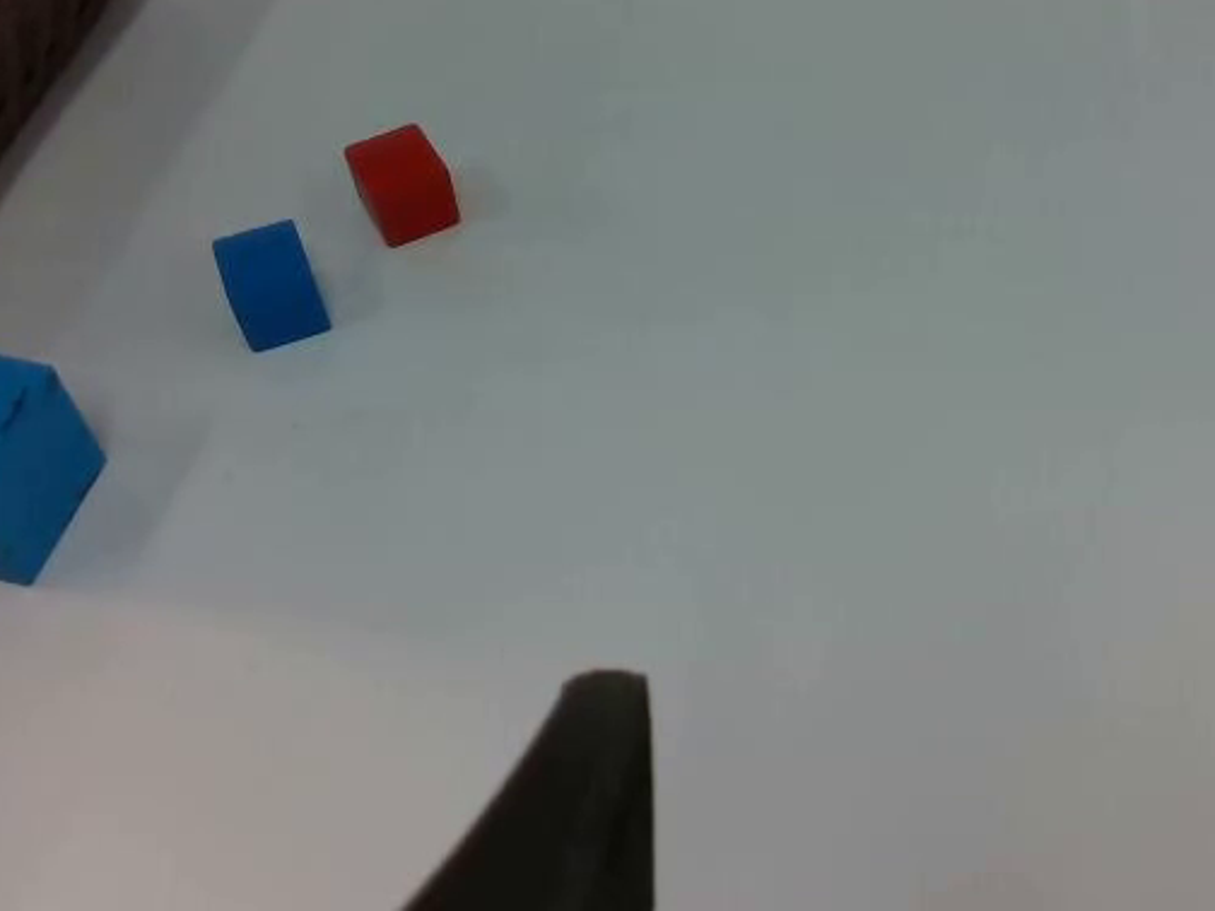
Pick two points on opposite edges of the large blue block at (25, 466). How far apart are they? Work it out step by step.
Physical size ≈ 6.8 cm
Edge pixels: (25, 360), (25, 584)
Apparent size = 584 − 360 = 224 px
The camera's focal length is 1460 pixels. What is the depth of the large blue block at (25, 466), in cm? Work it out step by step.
Depth = focal length × physical size ÷ apparent size = 1460 × 6.8 ÷ 224 = 44.3 cm
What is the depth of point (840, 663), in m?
0.43
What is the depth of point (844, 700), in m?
0.42
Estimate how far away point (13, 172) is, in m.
0.57
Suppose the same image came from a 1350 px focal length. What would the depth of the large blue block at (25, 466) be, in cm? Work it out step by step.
Depth = focal length × physical size ÷ apparent size = 1350 × 6.8 ÷ 224 = 41.0 cm
